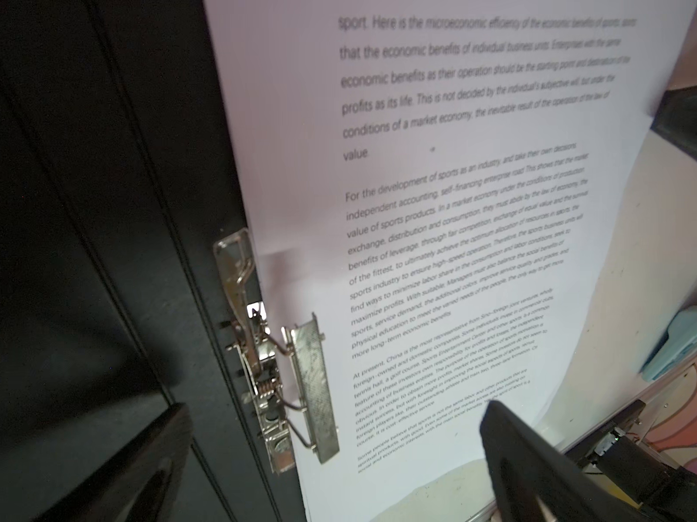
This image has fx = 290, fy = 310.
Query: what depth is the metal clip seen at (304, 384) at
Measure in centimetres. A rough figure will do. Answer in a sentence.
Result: The distance from the camera to the metal clip seen at (304, 384) is 10 centimetres.
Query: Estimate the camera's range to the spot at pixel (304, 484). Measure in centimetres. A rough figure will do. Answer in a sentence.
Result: The range from the camera to the spot at pixel (304, 484) is 17 centimetres.
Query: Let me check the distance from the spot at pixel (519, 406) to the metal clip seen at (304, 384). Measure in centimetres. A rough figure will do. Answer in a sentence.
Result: The Euclidean distance from the spot at pixel (519, 406) to the metal clip seen at (304, 384) measures 24 centimetres.
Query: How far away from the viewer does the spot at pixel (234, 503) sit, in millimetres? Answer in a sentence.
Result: The z-distance from the camera to the spot at pixel (234, 503) is 146 millimetres.
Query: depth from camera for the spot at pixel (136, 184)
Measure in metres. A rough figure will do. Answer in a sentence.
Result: The depth of the spot at pixel (136, 184) is 0.07 metres.
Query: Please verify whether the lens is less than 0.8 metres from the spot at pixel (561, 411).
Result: Yes
